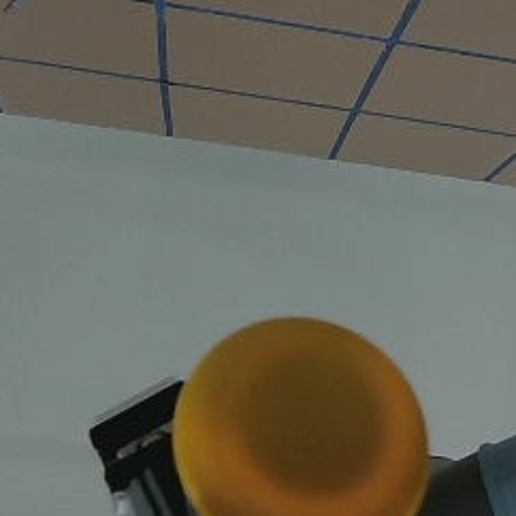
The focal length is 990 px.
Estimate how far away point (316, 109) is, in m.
1.256
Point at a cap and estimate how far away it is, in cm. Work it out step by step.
Pixel: (299, 429)
Edges: (173, 445), (425, 445)
Apparent size = 425 - 173 = 252 px
Physical size ≈ 3.7 cm
Distance = focal length · physical size / apparent size = 990 · 3.7 / 252 = 14.5 cm
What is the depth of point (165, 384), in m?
0.259
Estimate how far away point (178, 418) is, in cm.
14.5
